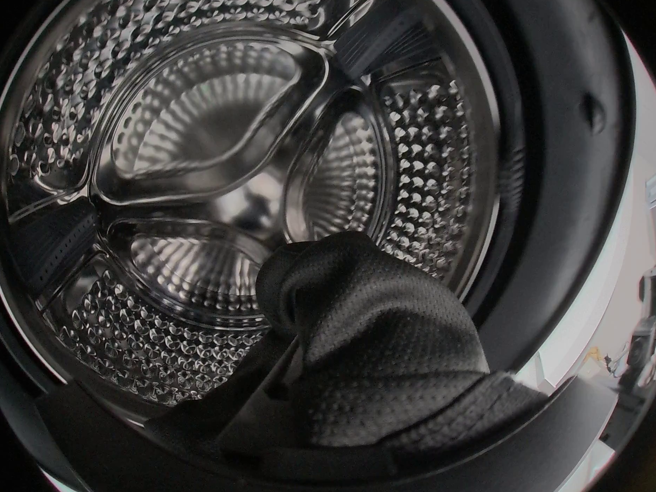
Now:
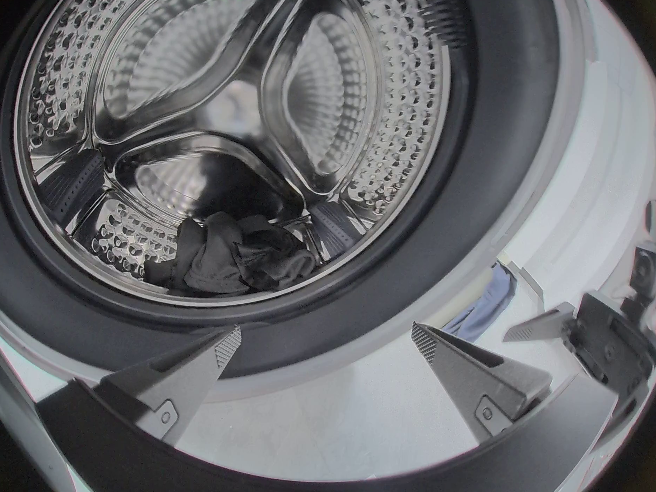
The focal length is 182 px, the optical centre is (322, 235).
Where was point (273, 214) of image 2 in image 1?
hidden
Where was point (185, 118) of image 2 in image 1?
[199, 201]
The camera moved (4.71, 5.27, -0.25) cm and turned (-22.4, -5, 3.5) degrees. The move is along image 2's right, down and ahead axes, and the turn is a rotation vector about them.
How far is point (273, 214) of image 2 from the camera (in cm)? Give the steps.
Same point in image 1: hidden, so can't triangulate
Depth by eye ≈ 37.5 cm
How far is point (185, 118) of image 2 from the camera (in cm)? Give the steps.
Same point in image 1: (199, 201)
Lens distortion: too large to triangulate
Depth by eye ≈ 18.9 cm
